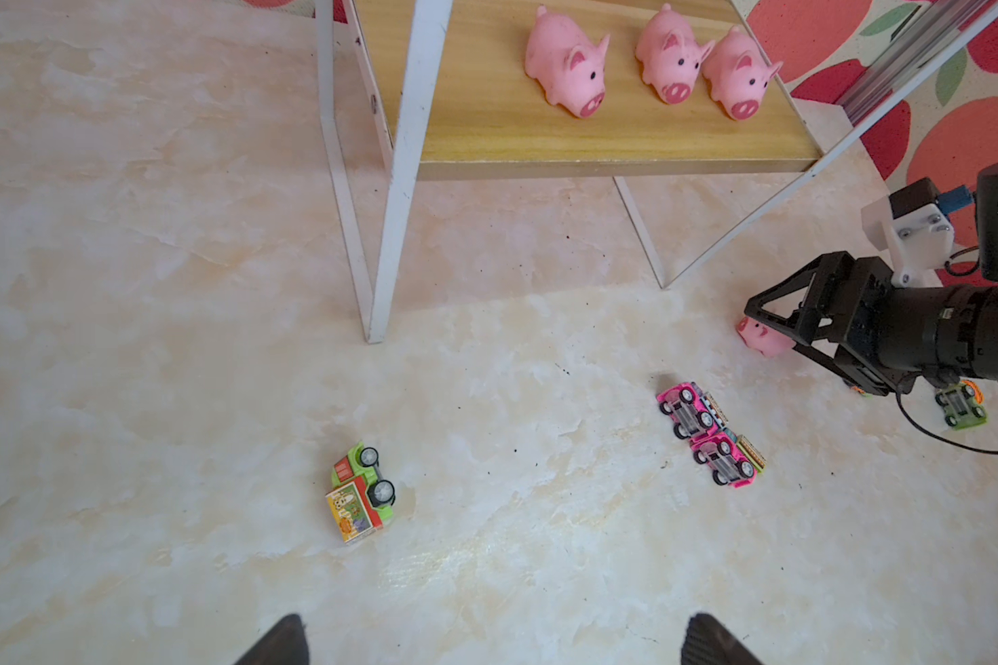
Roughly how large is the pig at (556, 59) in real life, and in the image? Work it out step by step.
True size ~ 4.2 cm
Edge pixels: (527, 46), (604, 81)
Apparent size = sqrt((604 - 527)**2 + (81 - 46)**2) = 85 px
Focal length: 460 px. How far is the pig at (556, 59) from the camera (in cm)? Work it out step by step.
Distance = focal length * true size / apparent size = 460 * 4.2 / 85 = 22.7 cm
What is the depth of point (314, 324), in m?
0.33
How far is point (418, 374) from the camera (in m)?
0.34
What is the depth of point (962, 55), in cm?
61.1
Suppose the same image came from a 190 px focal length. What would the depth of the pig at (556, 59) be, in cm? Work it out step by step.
Distance = focal length * true size / apparent size = 190 * 4.2 / 85 = 9.4 cm
